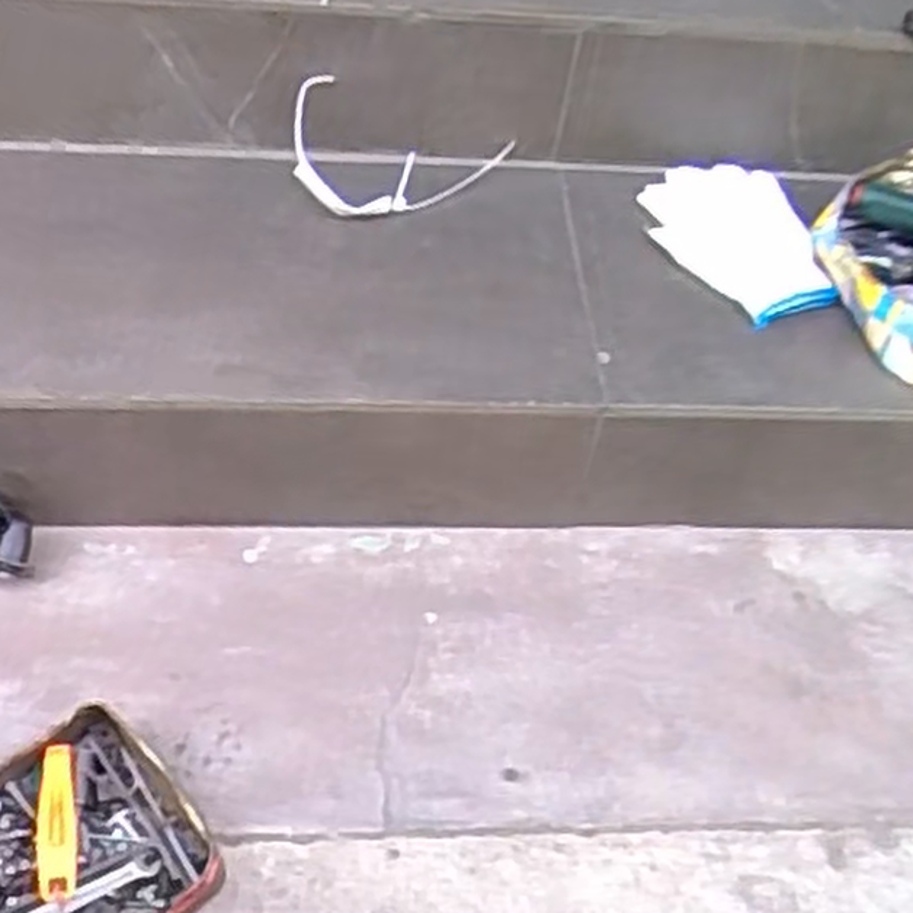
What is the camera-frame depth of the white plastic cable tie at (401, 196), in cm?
100.9
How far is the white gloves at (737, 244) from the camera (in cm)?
100.1
